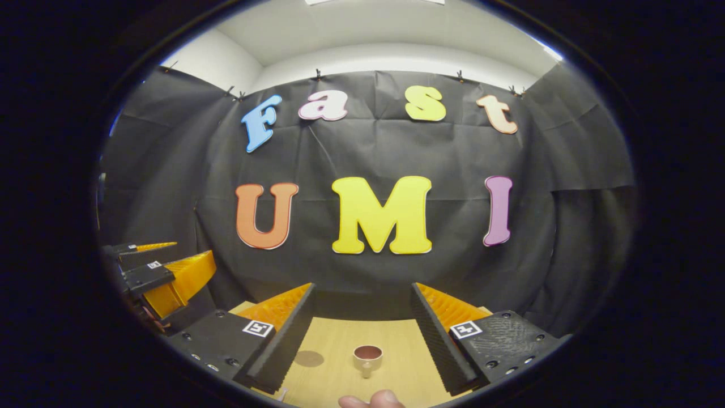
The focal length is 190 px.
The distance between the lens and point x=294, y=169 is 567 millimeters.
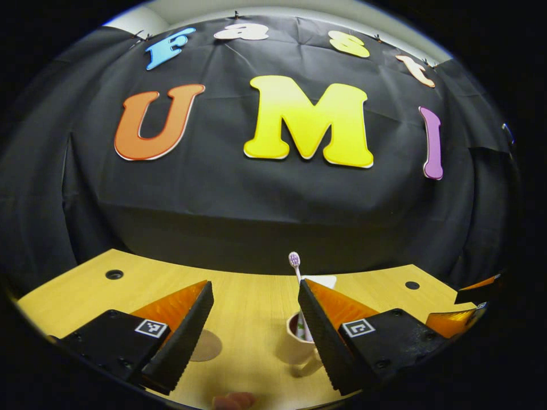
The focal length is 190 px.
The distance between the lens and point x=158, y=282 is 348 millimeters.
